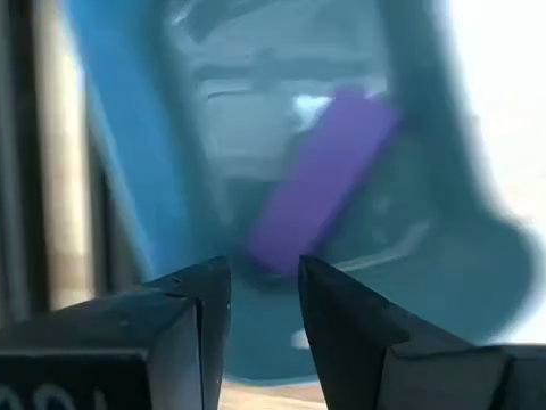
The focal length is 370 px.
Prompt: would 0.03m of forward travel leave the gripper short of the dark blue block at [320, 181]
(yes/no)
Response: yes

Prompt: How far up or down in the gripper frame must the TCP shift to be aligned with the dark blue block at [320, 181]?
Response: up by 0.017m

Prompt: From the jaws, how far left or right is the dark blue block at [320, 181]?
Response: right by 0.024m

